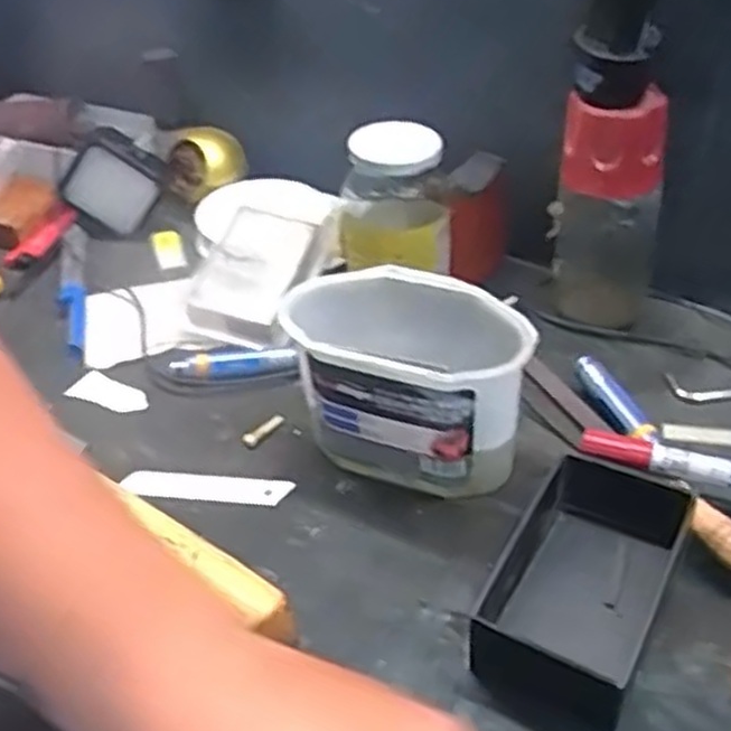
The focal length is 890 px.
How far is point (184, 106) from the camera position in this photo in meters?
0.784

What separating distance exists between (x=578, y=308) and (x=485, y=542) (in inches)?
10.48

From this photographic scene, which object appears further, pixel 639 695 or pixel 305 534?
pixel 305 534

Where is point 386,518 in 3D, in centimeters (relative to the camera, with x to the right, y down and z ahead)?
(1.3, 9.0, 52.1)

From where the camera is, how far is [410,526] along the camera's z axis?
0.514m

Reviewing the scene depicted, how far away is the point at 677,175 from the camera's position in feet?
1.936

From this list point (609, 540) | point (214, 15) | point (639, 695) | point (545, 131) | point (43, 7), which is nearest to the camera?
point (639, 695)

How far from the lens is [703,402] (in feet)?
1.894

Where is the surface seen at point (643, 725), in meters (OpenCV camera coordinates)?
(0.129, 0.167, 0.403)

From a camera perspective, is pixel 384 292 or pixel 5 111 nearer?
pixel 384 292

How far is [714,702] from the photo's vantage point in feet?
1.350

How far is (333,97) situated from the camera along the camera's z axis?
0.707 m

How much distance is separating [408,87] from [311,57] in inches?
3.28

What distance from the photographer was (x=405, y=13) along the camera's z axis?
636mm

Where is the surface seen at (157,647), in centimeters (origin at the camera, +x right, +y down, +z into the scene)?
(-6.5, 8.8, 27.9)

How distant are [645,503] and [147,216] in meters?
0.486

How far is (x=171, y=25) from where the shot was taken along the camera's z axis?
73.9 cm

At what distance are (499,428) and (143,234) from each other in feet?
1.360

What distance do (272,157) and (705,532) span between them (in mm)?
484

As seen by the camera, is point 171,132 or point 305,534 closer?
point 305,534

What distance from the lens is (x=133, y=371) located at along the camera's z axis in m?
0.628

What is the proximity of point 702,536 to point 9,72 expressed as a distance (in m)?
0.751

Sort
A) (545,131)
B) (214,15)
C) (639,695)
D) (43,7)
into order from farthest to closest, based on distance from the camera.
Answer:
(43,7) → (214,15) → (545,131) → (639,695)
